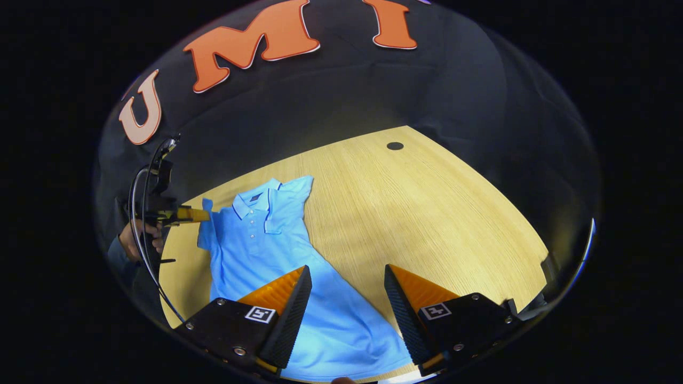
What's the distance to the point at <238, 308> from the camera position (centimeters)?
6.0

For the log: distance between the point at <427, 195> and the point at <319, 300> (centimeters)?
29.3

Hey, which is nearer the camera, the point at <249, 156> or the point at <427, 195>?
point at <427, 195>

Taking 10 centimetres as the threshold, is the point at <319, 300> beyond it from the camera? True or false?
True.

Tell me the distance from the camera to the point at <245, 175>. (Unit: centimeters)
55.9

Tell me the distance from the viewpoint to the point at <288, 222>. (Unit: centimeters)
32.4

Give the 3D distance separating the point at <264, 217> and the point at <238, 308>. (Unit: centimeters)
32.1

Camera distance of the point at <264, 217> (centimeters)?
35.7

